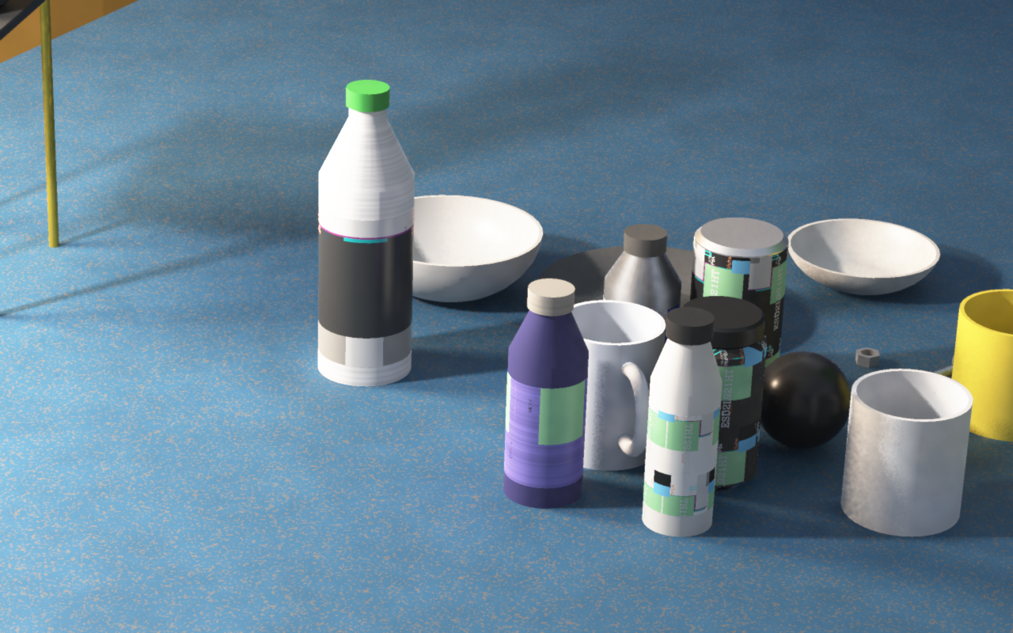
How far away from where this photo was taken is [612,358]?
1.780 m

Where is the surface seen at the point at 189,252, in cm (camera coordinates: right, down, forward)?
(-25.1, -5.1, 213.3)

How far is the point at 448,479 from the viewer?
1796mm

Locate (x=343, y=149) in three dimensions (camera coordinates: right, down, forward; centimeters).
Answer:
(-11.3, -11.5, 186.7)

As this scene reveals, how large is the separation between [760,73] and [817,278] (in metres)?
0.532

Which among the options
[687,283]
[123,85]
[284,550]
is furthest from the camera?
[123,85]

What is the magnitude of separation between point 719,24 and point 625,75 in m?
0.193

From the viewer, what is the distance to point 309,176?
2.290 meters

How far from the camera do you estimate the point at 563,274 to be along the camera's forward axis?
6.791 ft

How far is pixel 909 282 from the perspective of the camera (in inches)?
81.70

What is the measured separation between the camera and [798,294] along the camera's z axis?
2095mm

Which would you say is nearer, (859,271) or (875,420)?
(875,420)

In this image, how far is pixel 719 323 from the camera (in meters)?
1.750

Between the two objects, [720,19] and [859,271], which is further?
[720,19]

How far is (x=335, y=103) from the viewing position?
2.460 metres

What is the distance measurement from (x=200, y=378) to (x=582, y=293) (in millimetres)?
316

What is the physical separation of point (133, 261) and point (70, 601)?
52.5 centimetres

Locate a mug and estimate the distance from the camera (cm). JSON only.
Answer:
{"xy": [906, 452], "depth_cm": 171.9}
